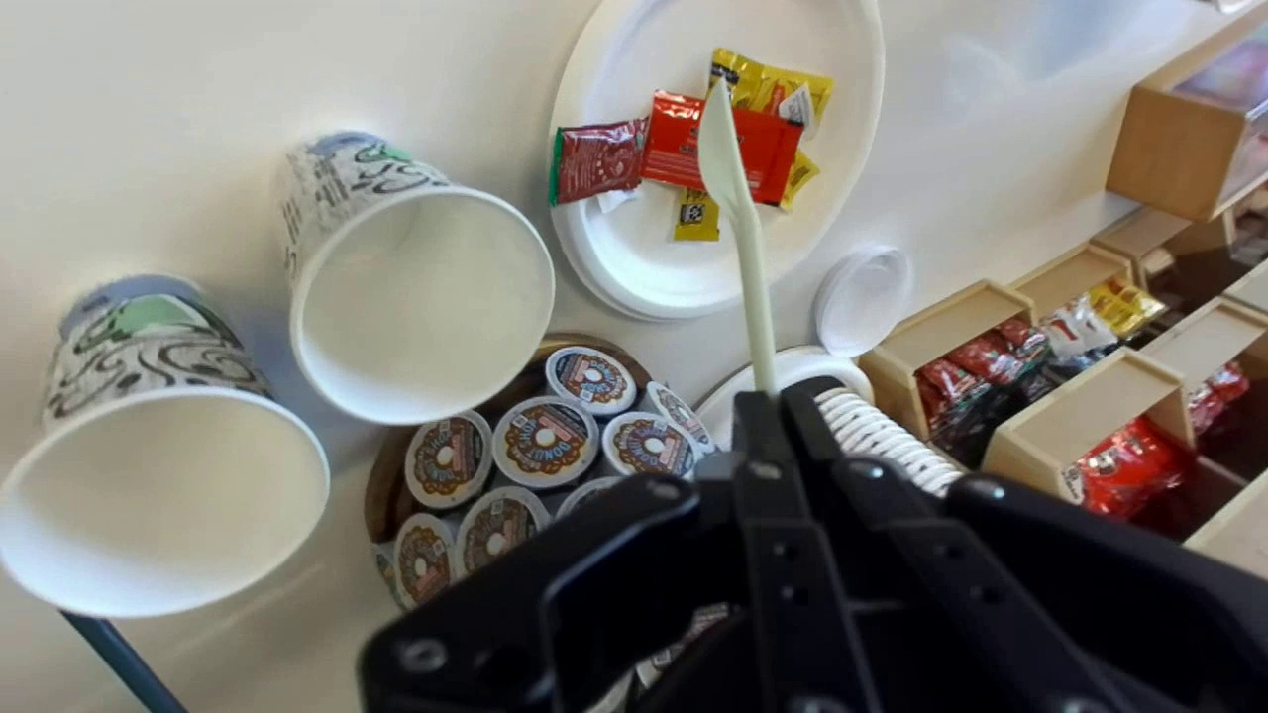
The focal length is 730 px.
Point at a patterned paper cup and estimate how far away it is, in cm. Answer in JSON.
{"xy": [164, 491], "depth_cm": 28.0}
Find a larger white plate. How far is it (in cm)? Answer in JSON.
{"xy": [649, 41], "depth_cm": 35.9}
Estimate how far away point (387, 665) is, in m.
0.083
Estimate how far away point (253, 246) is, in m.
0.308
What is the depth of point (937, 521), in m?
0.105
